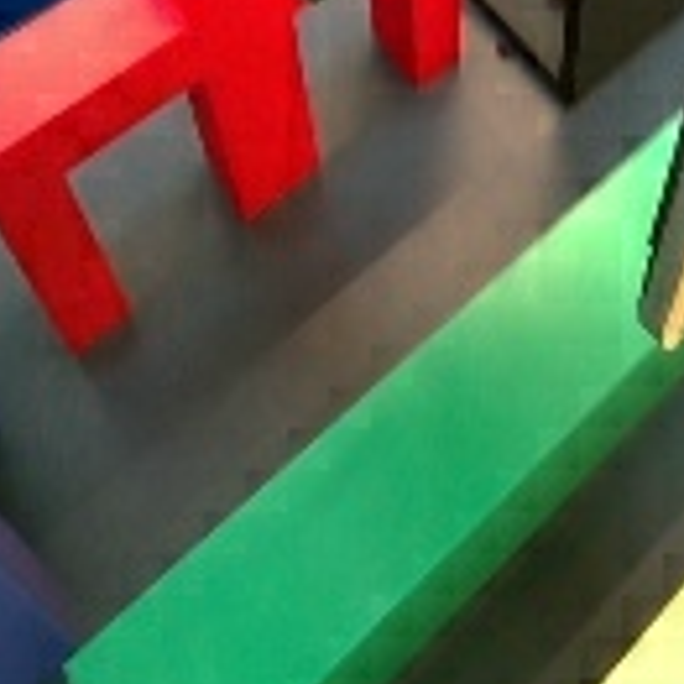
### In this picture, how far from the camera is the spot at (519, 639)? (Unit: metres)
Estimated at 0.214 metres.

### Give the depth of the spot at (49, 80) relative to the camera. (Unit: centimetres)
Close to 22.1 centimetres.

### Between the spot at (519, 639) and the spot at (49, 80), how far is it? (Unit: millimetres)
Approximately 165 millimetres.

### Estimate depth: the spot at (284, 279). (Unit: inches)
Approximately 10.6 inches.

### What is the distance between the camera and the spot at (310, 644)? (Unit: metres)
0.185 metres from the camera.

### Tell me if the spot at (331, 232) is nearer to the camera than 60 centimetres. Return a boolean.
True

